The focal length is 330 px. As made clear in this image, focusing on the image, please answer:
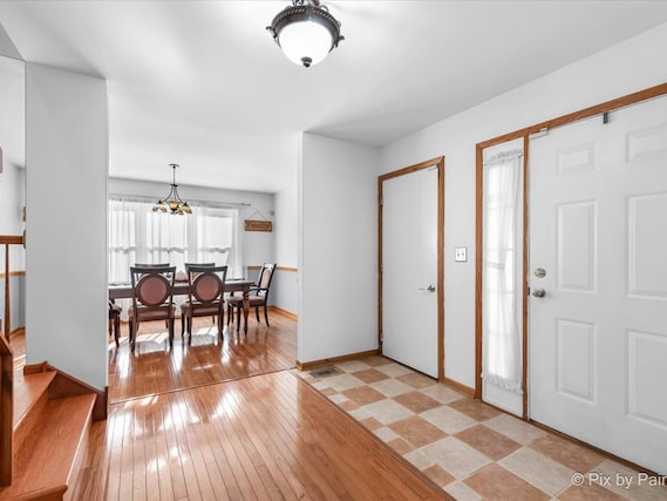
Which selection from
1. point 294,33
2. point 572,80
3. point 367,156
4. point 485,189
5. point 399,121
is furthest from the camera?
point 367,156

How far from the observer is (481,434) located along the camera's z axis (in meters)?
2.24

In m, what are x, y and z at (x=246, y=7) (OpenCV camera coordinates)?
(-0.47, -1.30, 1.76)

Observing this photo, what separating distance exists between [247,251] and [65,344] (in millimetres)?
4704

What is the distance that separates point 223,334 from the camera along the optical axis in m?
4.82

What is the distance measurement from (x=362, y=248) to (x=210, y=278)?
2122 millimetres

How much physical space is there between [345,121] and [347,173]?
0.67m

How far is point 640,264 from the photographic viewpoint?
6.29 ft

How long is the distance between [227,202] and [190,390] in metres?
4.48

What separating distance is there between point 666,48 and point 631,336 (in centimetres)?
164

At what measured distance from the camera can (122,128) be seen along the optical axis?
11.5ft

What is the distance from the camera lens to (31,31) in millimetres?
1931

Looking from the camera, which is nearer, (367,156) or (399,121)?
(399,121)

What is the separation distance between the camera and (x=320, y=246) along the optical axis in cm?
363

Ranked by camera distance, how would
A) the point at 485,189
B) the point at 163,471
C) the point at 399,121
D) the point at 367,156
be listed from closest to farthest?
the point at 163,471 < the point at 485,189 < the point at 399,121 < the point at 367,156

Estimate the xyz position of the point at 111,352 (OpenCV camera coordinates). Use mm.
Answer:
(-2676, 1230, 3953)

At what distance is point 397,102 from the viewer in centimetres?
287

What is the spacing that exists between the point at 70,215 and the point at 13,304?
3863 mm

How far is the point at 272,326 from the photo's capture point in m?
5.45

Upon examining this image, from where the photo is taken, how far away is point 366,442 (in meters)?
2.15

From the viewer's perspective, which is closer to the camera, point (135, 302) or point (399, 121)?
point (399, 121)

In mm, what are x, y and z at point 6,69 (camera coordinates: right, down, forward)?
(-2406, -1328, 2406)

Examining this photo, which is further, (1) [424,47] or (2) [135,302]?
(2) [135,302]
